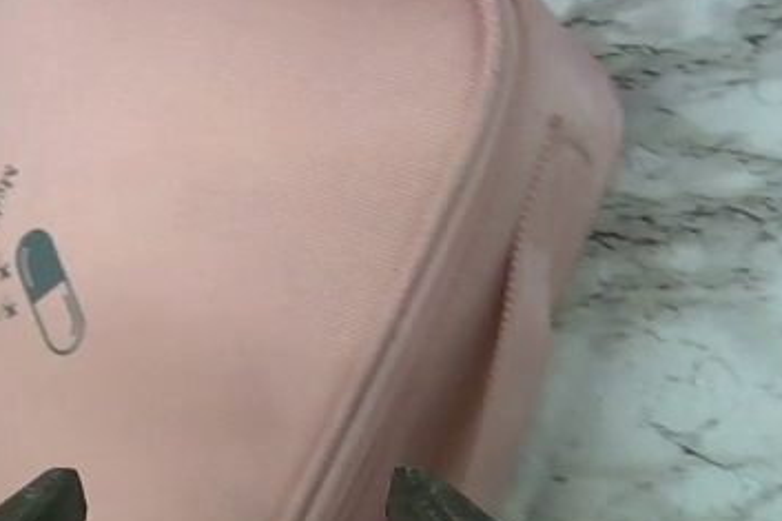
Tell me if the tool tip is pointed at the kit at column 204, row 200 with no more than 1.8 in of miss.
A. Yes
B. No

A.

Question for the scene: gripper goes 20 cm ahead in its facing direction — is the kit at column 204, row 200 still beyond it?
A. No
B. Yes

A.

